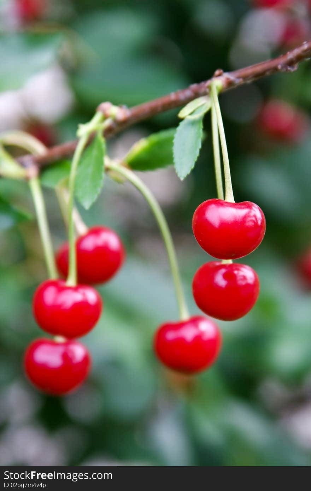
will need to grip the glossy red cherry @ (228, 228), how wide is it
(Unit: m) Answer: About 0.018 meters.
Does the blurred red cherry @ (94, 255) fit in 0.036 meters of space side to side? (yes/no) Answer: yes
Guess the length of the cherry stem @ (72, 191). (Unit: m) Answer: It's 0.051 meters long.
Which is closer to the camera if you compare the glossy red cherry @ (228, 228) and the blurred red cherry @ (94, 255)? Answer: The glossy red cherry is closer to the camera.
